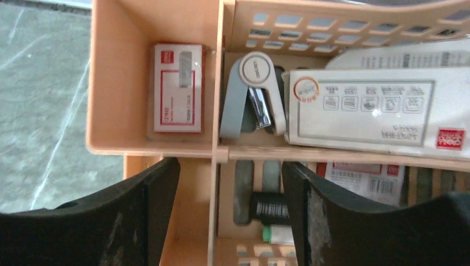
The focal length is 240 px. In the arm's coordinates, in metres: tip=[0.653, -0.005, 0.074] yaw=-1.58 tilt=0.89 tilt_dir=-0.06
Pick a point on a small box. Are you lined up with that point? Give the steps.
Small box: at (178, 57)
Where the gripper would land if lowered vertically: (230, 162)
Offset right in the picture ≈ -0.039 m
Offset up in the picture ≈ 0.076 m
Picture right, in the arm's axes = (cos(yaw), sin(yaw)) = (cos(-1.58), sin(-1.58)) = (-0.009, -1.000)
Picture up, in the arm's axes = (-sin(yaw), cos(yaw)) = (1.000, -0.009)
Move = offset right × picture right + offset up × picture up = -0.039 × (-0.009, -1.000) + 0.076 × (1.000, -0.009) = (0.076, 0.038) m
Goal = tip + move = (0.653, -0.005) + (0.076, 0.038) = (0.729, 0.033) m
Length of the move = √(0.076² + 0.038²) = 0.085 m
Lined up (within 0.02 m)? 0.085 ≥ 0.02, so no
